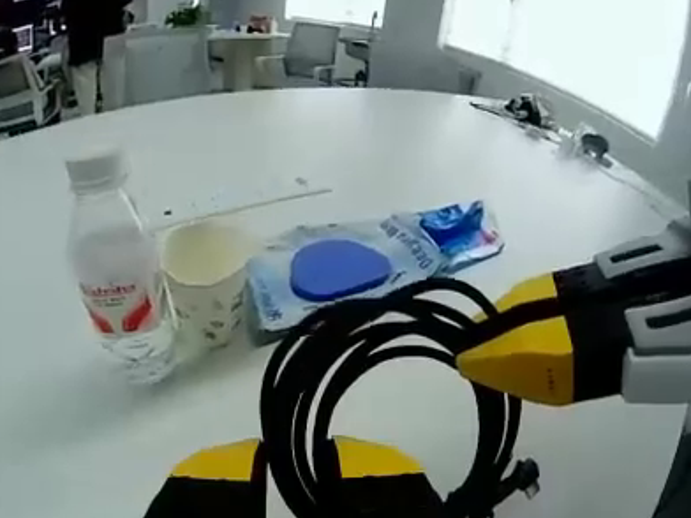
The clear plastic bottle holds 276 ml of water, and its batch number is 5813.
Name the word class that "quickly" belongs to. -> Adverb
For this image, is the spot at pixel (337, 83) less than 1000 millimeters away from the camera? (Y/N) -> N
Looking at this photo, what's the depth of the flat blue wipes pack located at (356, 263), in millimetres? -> Roughly 381 millimeters.
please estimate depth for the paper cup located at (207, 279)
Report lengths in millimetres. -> I'd estimate 237 millimeters.
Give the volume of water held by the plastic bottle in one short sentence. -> The plastic bottle holds 276 ml of water.
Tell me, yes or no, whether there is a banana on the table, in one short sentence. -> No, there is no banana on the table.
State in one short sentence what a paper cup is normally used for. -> A paper cup is normally used for holding drinks.
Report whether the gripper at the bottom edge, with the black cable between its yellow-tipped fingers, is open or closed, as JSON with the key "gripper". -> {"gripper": "open"}
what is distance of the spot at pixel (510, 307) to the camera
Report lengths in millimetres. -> Maybe 140 millimeters.
